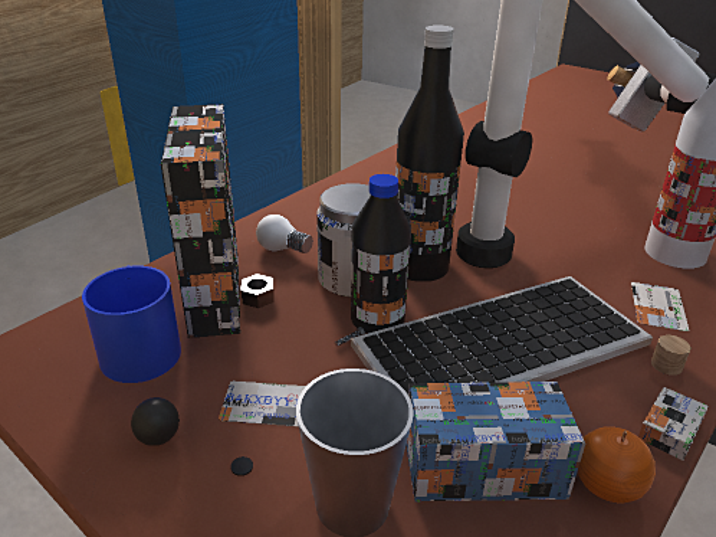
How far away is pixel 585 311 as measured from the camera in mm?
739

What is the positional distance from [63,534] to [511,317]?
4.421 feet

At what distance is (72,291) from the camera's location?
7.846 ft

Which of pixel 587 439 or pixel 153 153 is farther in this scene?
pixel 153 153

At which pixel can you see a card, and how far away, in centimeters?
[260,403], 62.7 centimeters

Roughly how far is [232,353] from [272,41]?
1.527 metres

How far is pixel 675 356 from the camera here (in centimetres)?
66.5

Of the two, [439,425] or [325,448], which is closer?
[325,448]

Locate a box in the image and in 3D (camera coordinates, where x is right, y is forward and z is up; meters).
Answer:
(202, 219), at (-0.157, 0.631, 0.049)

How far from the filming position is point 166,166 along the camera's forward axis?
594 mm

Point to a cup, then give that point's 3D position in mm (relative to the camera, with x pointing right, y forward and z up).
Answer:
[354,426], at (-3, 532, -131)

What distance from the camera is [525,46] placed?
2.302 feet

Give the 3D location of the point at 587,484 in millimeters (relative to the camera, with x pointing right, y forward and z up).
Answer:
(187, 536, -177)

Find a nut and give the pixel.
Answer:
(258, 291)

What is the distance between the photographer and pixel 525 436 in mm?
512

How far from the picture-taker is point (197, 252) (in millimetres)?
651

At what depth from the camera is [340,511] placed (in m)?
0.488

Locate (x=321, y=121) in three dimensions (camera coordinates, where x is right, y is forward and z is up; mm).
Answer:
(-170, 2918, 677)

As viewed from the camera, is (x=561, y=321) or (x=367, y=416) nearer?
(x=367, y=416)

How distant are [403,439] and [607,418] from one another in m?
0.268

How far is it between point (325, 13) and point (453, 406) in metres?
2.420
